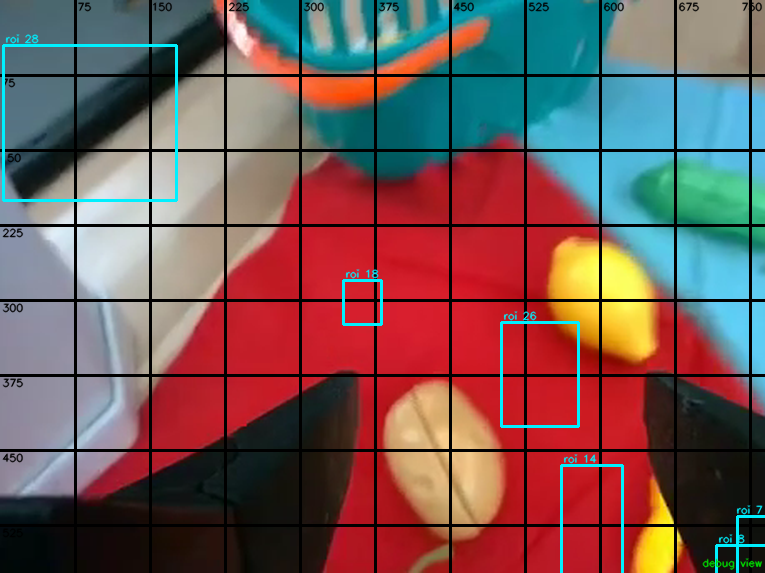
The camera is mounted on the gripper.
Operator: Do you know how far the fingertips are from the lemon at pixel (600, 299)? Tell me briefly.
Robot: About 0.137 m.
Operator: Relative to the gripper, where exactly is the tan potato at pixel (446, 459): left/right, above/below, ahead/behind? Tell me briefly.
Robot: Estimate: 0.008 m left, 0.054 m down and 0.055 m forward.
